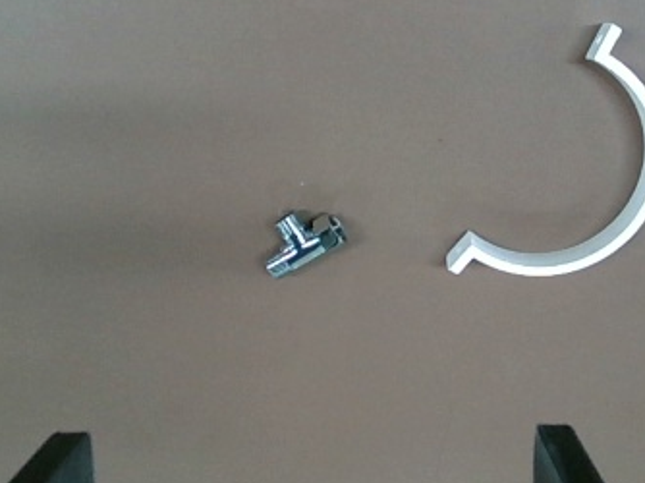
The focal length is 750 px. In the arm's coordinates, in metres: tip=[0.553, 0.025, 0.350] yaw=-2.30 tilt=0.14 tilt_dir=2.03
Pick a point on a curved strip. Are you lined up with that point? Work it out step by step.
Curved strip: at (472, 250)
Going straight down, the gripper lands at: (376, 141)
Error right in the image ≈ 0.064 m
Error up in the image ≈ -0.073 m
Image right, in the arm's axes = (cos(yaw), sin(yaw)) = (cos(-2.30), sin(-2.30)) = (-0.666, -0.746)
Image up, in the arm's axes = (-sin(yaw), cos(yaw)) = (0.746, -0.666)
Move = error right * image right + error up * image up = 0.064 * (-0.666, -0.746) + (-0.073) * (0.746, -0.666) = (-0.097, 0.001) m
New position = tip + move = (0.553, 0.025) + (-0.097, 0.001) = (0.456, 0.026) m
Distance to move = sqrt((-0.097)^2 + 0.001^2) = 0.097 m
Lined up (within 0.02 m)? 0.097 >= 0.02, so no
